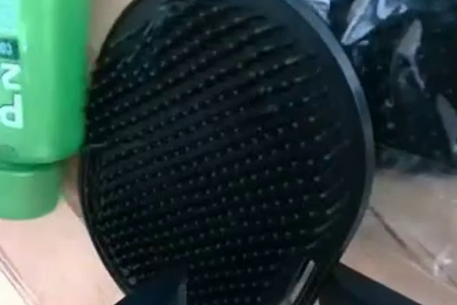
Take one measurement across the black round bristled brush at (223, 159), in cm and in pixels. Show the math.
Actual size ≈ 6.7 cm
Endpoints: (92, 81), (352, 235)
Size in pixels = √((352 - 92)² + (235 - 81)²) = 302 px
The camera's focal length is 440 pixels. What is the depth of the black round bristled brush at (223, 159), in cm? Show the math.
Depth = focal length × actual size / size in pixels = 440 × 6.7 / 302 = 9.8 cm
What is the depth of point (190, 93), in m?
0.091
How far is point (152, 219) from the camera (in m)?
0.105
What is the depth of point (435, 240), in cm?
9.2
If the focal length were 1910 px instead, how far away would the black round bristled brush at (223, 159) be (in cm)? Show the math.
Depth = focal length × actual size / size in pixels = 1910 × 6.7 / 302 = 42.4 cm
